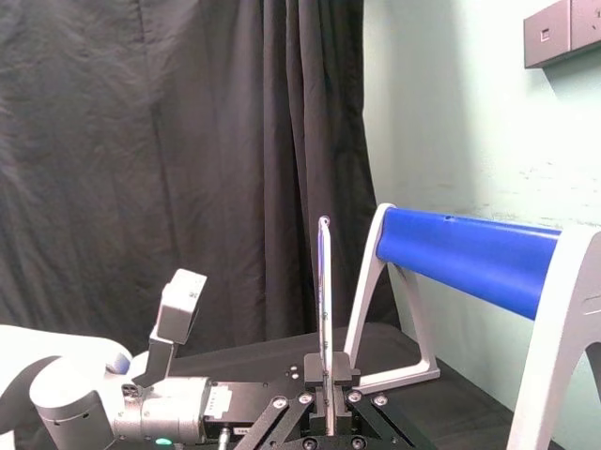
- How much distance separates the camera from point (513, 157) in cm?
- About 75.8 cm from the camera.
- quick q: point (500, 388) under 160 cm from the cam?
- yes
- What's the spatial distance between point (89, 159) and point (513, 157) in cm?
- roughly 122.1 cm
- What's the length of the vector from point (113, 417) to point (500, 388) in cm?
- About 87.5 cm.
